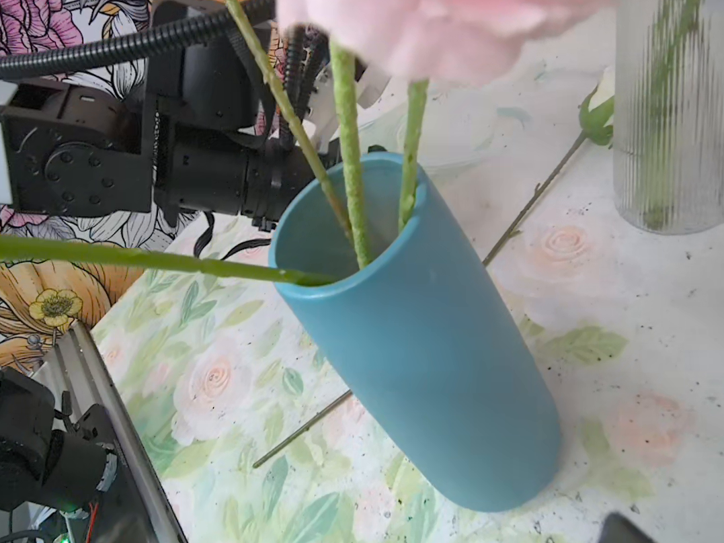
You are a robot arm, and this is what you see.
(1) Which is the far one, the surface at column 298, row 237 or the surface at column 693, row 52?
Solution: surface at column 693, row 52
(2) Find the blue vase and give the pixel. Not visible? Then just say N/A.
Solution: column 423, row 357
